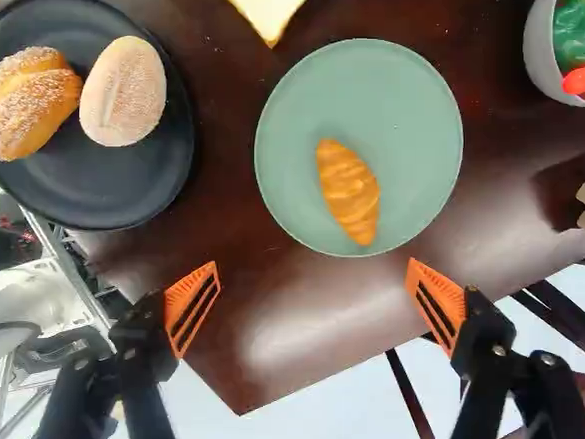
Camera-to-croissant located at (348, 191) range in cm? I'd say 27.3 centimetres.
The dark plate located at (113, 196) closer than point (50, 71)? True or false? false
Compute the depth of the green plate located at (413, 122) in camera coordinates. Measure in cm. I'd say 28.0 centimetres.
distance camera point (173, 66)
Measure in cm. The camera is 26.6 centimetres from point (173, 66).
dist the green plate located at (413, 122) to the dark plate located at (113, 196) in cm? About 38.4 centimetres apart.
